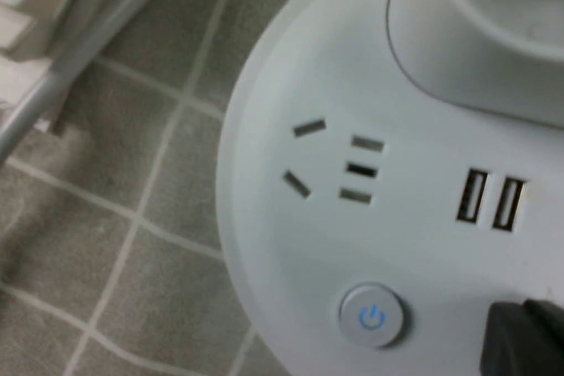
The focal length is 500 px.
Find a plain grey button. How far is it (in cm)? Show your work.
Location: (370, 309)
Endpoints: (339, 310), (403, 320)
Span in the image = sqrt((403 - 339)**2 + (320 - 310)**2) = 65 px
Physical span ~ 1.5 cm
Depth = focal length * physical span / span in the image = 500 * 1.5 / 65 = 11.5 cm
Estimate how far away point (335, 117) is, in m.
0.116
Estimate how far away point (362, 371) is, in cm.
12.4
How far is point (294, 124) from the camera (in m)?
0.117
